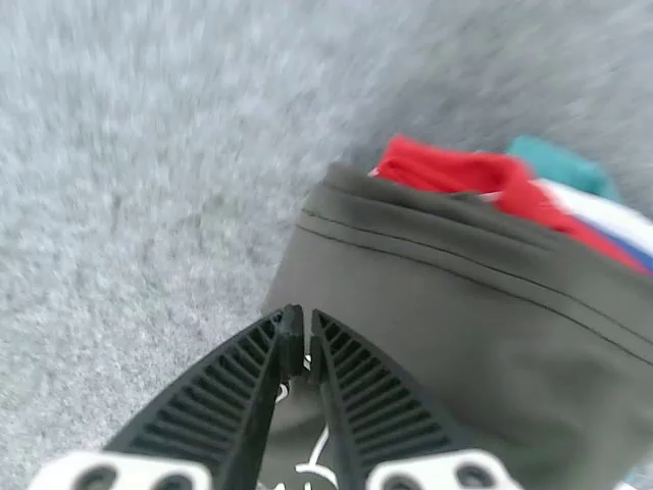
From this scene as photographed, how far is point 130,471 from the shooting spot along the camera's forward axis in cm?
7.1

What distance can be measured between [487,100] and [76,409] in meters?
0.278

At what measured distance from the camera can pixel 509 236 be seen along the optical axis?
175mm

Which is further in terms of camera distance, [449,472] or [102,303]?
[102,303]

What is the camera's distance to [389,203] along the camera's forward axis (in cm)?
18.4

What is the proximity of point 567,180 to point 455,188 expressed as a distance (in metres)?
0.067

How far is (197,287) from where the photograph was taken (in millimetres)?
247

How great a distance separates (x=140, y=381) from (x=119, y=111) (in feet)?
0.471

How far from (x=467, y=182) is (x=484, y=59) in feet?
0.280

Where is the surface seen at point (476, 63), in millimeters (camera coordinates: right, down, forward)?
(74, -95, 242)

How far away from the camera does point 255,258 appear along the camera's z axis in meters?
0.247

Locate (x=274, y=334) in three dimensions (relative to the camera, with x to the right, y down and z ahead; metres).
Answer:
(-0.016, 0.023, 0.121)

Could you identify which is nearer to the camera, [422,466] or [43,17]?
[422,466]

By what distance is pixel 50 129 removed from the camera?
0.778 ft

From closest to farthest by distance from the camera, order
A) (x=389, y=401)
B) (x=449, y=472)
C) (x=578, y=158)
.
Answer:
(x=449, y=472) → (x=389, y=401) → (x=578, y=158)

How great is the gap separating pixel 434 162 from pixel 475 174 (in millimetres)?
19

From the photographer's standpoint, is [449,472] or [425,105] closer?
[449,472]

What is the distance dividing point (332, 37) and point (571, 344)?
18.2cm

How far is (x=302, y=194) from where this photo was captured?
244 millimetres

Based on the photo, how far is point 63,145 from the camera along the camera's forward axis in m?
0.238

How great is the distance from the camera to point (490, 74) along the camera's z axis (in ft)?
0.797

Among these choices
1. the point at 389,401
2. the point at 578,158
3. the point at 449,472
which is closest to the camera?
the point at 449,472

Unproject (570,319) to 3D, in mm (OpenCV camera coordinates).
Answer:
(84, 26, 167)
